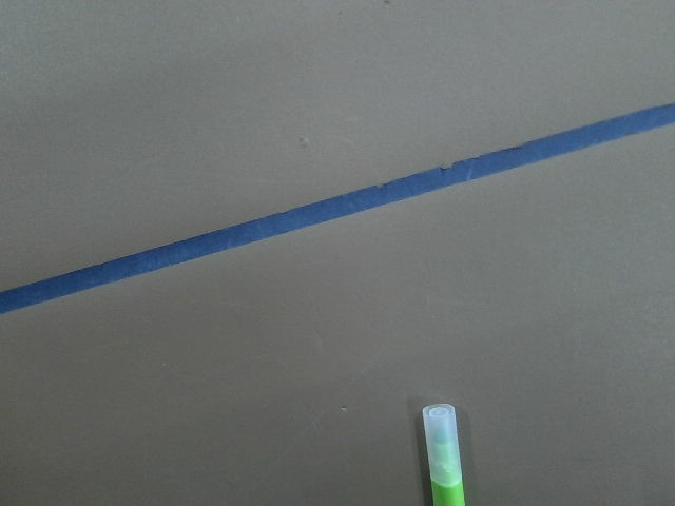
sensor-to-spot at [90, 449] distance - 24.2 cm.
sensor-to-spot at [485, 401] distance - 24.5 cm.
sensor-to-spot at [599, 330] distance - 24.2 cm.
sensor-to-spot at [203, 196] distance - 22.8 cm.
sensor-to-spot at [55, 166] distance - 22.4 cm.
